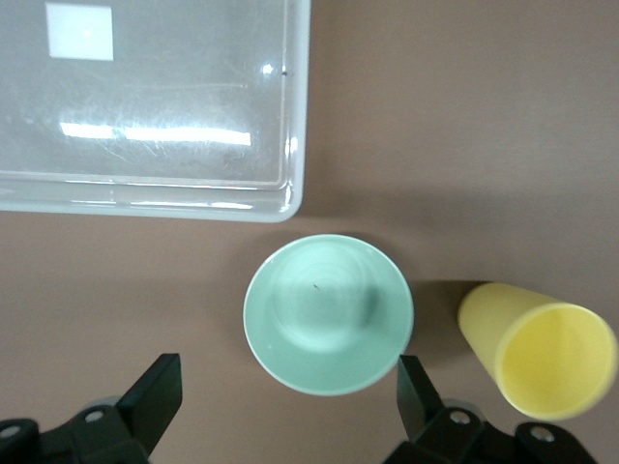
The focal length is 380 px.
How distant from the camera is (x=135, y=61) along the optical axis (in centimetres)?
27.1

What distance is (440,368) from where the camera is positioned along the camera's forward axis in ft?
1.053

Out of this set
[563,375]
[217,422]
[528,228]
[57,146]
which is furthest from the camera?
[217,422]

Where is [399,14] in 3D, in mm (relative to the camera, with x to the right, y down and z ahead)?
(64, -162, 272)

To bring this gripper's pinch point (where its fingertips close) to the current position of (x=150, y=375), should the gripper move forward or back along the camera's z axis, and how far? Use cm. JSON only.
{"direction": "back", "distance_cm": 3.5}

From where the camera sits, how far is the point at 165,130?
0.920ft

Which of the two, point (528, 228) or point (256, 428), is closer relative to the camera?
point (528, 228)

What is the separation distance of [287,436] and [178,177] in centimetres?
23.8

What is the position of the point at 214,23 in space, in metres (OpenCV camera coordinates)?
(-0.071, -0.153, 0.268)

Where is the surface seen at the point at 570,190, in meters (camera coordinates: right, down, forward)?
(0.206, -0.036, 0.297)

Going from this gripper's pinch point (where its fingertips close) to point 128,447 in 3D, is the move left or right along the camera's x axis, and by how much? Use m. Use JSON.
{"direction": "left", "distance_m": 0.032}

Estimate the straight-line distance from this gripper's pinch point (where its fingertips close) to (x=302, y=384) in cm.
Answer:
11.8

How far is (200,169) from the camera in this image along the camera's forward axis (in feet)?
0.941

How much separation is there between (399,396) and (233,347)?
0.196 meters

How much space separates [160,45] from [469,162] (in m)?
0.248

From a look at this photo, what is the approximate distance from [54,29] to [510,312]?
372 millimetres

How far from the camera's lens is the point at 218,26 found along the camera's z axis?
0.269 metres

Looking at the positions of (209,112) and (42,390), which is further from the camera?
(42,390)

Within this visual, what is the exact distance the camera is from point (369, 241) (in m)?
0.300

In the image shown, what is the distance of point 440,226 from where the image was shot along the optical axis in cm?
29.9

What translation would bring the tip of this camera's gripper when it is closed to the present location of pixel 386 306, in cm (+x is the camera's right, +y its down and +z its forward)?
(6.8, -0.7, 12.8)

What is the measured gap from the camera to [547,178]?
29.5cm

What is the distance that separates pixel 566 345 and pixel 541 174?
0.130 meters

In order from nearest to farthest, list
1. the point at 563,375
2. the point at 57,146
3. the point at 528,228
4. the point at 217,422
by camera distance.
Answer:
1. the point at 563,375
2. the point at 57,146
3. the point at 528,228
4. the point at 217,422

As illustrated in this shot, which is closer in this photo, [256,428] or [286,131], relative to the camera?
[286,131]

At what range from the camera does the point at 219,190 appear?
0.952 feet

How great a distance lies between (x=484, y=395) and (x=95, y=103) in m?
0.396
